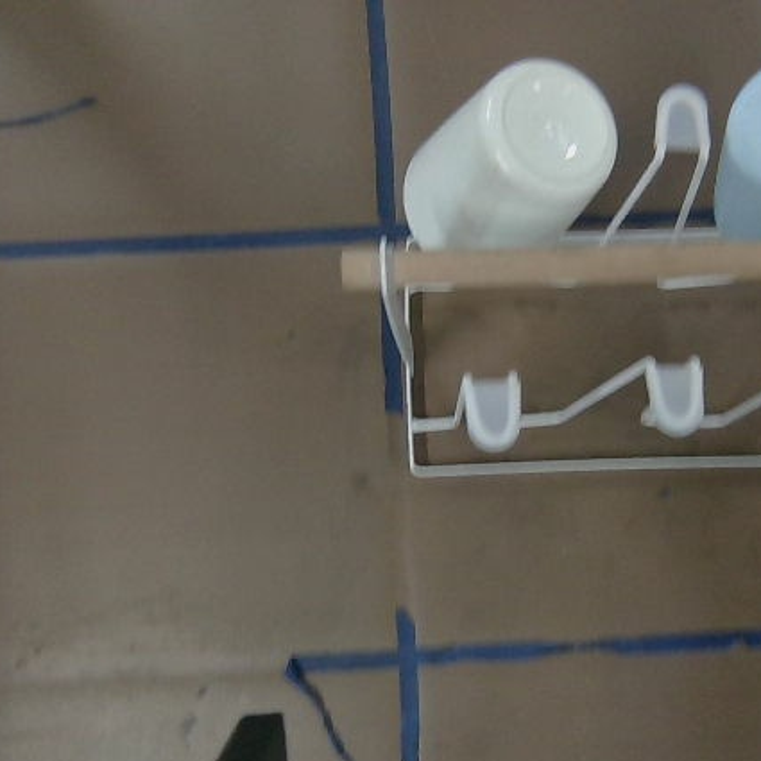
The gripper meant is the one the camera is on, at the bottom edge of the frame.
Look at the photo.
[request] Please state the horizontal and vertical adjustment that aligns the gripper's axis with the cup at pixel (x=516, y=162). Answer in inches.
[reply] right: 0.1 / up: 5.5
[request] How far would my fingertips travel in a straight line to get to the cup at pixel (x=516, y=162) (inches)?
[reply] 8.4
